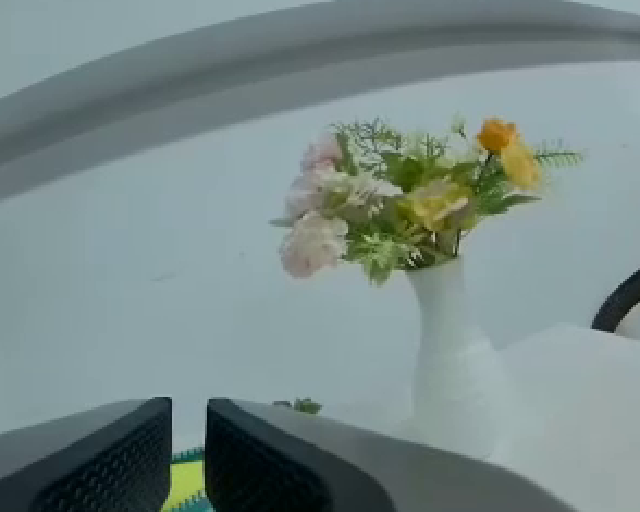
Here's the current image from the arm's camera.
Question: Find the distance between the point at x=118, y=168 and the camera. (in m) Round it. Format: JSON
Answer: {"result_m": 0.60}

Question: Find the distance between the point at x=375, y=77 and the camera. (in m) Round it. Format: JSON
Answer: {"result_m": 0.81}

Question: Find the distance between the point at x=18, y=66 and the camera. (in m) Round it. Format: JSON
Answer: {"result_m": 0.40}

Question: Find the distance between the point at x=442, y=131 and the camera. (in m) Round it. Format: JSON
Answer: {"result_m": 0.86}

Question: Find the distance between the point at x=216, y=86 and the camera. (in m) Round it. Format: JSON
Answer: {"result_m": 0.68}

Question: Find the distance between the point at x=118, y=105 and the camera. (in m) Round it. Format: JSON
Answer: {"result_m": 0.60}

